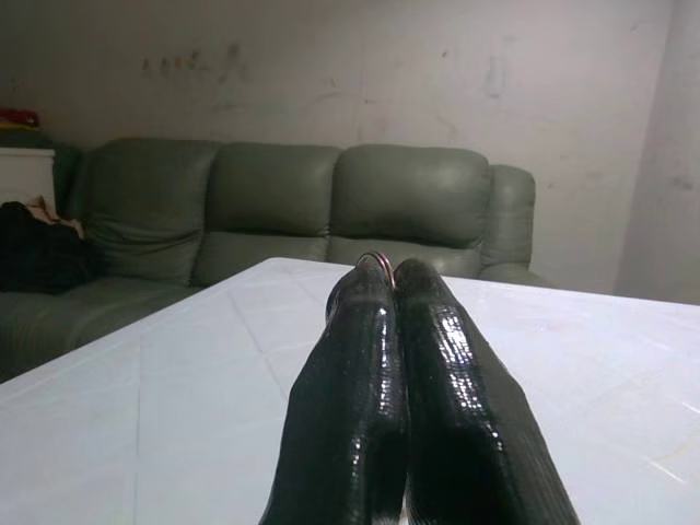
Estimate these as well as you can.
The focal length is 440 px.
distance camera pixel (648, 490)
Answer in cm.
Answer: 27.8
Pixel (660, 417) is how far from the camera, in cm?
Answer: 36.4
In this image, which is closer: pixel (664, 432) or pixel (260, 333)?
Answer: pixel (664, 432)
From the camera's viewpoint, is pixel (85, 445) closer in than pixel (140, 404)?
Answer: Yes.
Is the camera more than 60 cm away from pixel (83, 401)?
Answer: No.
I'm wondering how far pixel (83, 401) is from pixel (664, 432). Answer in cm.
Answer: 45.4
